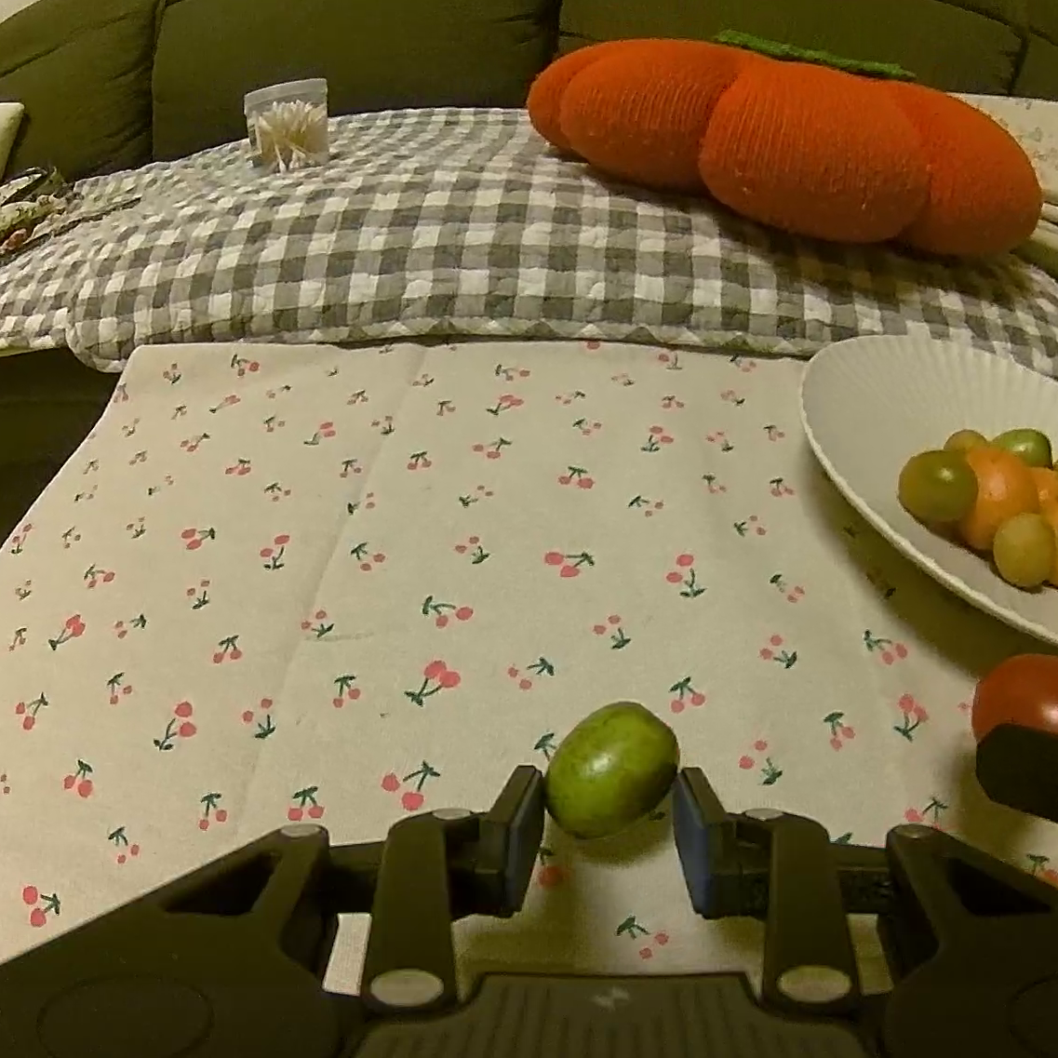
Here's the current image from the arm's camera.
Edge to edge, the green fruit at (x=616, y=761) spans 3.2 centimeters.
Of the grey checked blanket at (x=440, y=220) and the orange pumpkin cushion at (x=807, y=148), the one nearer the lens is the orange pumpkin cushion.
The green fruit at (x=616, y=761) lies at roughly 14.4 centimeters from the camera.
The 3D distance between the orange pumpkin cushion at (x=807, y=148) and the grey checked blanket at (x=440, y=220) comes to 20.0 centimeters.
